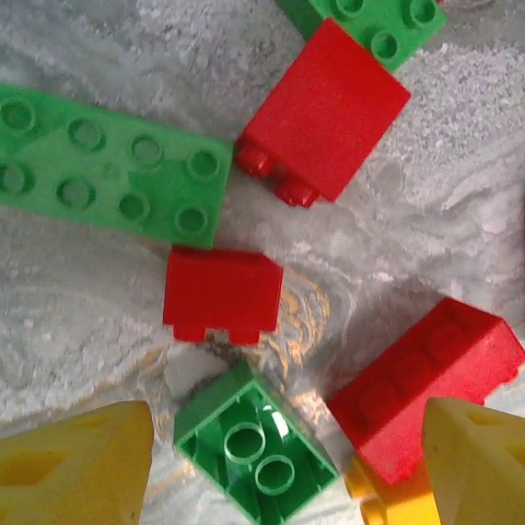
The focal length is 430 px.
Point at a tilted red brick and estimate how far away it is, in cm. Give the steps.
Location: (422, 383)
Edge pixels: (355, 449), (503, 320)
Span in the image = sqrt((503 - 355)^2 + (449 - 320)^2) = 196 px
Actual span ≈ 6.3 cm
Distance = focal length * actual span / span in the image = 430 * 6.3 / 196 = 13.8 cm
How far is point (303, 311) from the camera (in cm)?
15.6
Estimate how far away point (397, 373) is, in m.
0.150
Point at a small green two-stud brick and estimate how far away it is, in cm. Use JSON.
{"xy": [252, 453], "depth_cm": 13.6}
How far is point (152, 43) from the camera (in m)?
0.132
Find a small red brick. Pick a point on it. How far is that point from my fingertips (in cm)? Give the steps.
Where the fingertips would meet: pixel (285, 424), depth ≈ 9.3 cm
Small red brick: pixel (222, 293), depth ≈ 11.7 cm
Ahead = object depth - fingertip depth = 11.7 - 9.3 = 2.4 cm
Right of the fingertips ≈ -1.7 cm
Down from the fingertips ≈ -2.7 cm
Total distance = sqrt(ahead^2 + right^2 + down^2) = sqrt(2.4^2 + (-1.7)^2 + (-2.7)^2) = 4.0 cm
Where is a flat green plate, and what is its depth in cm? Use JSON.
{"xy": [105, 165], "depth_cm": 11.6}
